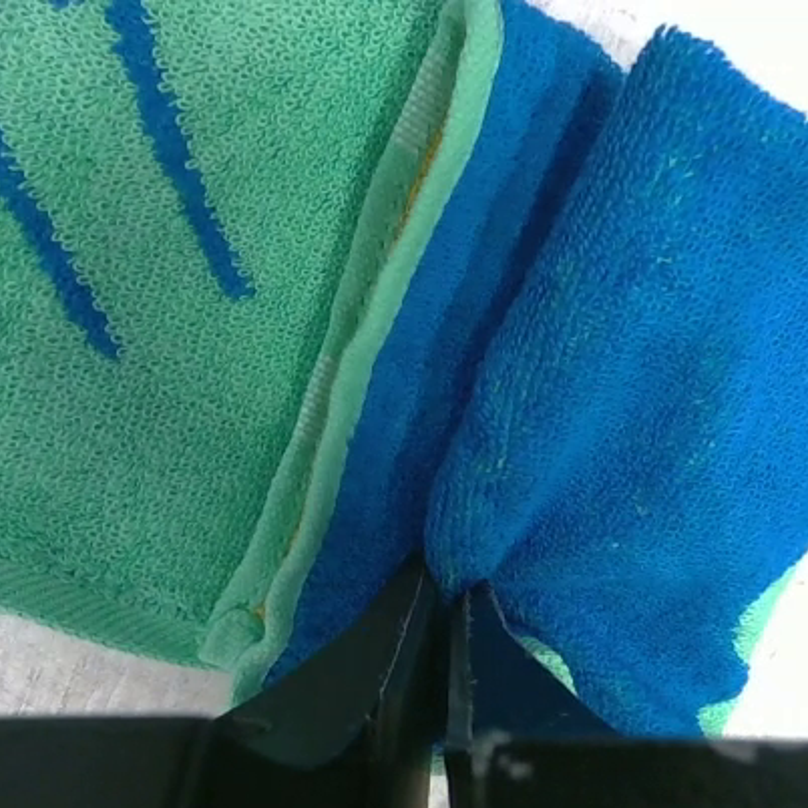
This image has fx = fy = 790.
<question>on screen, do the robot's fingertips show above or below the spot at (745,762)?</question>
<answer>The robot's fingertips appear above the spot at (745,762) in the photo.</answer>
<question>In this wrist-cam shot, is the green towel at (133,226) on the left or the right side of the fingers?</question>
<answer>Left for the green towel at (133,226).</answer>
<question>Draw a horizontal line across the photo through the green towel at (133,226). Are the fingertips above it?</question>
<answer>No.</answer>
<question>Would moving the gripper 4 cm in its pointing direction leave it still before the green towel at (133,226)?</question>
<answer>No</answer>
